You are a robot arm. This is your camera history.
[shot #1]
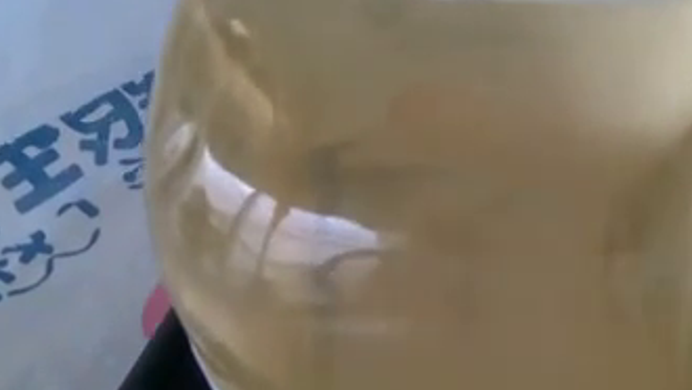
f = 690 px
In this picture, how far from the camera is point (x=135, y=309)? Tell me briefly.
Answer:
22.7 cm, roughly.
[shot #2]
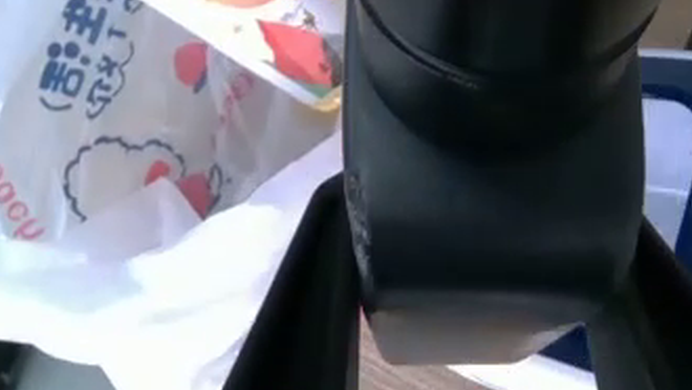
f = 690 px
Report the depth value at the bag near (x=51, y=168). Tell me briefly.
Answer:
Around 41.6 cm.
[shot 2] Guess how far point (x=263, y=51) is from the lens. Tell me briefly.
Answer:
About 31.7 cm from the camera.
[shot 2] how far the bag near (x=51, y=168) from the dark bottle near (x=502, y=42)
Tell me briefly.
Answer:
Around 40.0 cm.
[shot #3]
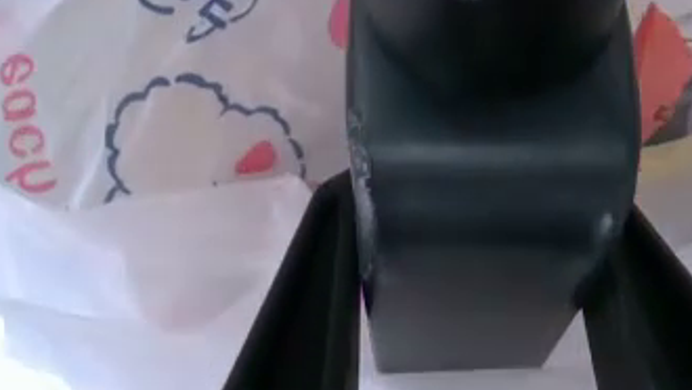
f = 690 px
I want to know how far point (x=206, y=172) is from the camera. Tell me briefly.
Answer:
Looks like 26.1 cm.
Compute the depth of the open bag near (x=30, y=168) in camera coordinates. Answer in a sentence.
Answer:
It's roughly 24.0 cm from the lens.
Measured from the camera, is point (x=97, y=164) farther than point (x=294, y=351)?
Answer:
Yes.
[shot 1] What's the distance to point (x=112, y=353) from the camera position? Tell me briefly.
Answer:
Roughly 22.3 cm.
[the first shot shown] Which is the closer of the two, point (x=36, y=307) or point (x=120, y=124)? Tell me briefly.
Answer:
point (x=120, y=124)
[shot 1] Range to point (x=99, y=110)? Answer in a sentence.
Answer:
I'd say 17.8 cm.
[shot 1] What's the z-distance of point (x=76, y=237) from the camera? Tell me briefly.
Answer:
Around 21.2 cm.
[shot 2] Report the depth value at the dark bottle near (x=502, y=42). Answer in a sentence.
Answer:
I'd estimate 6.1 cm.
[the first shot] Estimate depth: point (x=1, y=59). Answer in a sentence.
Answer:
The camera is 15.2 cm from point (x=1, y=59).
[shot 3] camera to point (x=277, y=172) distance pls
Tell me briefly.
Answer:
Approximately 26.6 cm.
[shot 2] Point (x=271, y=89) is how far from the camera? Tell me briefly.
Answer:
Roughly 39.2 cm.
